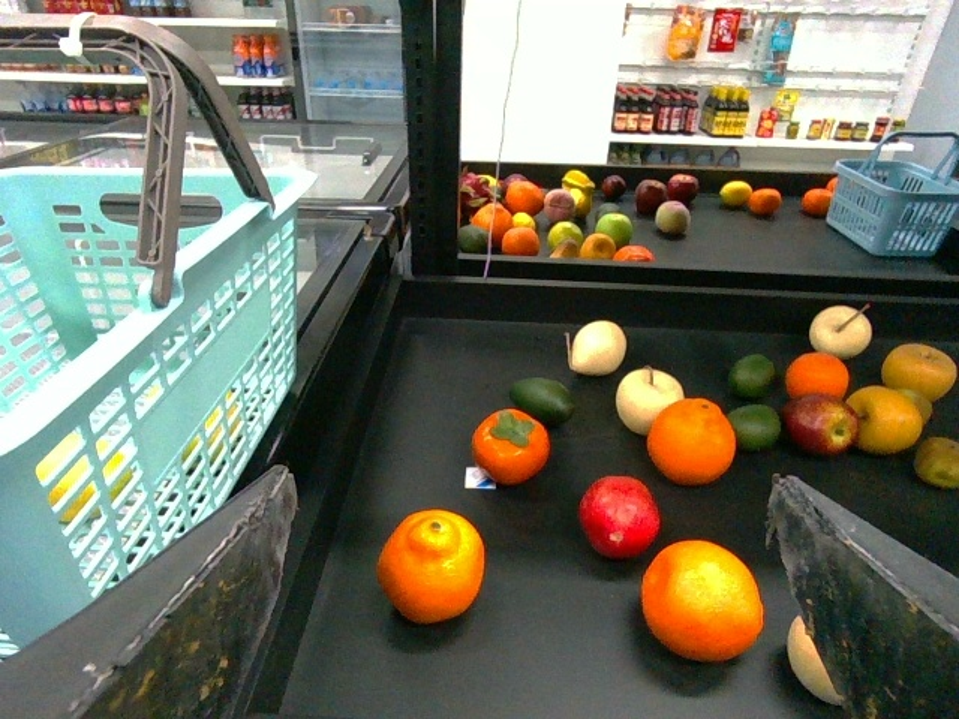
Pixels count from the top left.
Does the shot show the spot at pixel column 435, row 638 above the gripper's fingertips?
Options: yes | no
no
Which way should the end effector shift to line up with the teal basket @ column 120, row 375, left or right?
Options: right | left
left
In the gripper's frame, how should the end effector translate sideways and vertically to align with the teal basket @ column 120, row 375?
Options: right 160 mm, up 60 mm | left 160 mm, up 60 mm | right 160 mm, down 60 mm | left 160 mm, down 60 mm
left 160 mm, down 60 mm
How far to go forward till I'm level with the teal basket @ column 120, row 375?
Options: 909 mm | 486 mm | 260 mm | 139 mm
139 mm
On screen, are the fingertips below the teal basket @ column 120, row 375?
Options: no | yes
yes
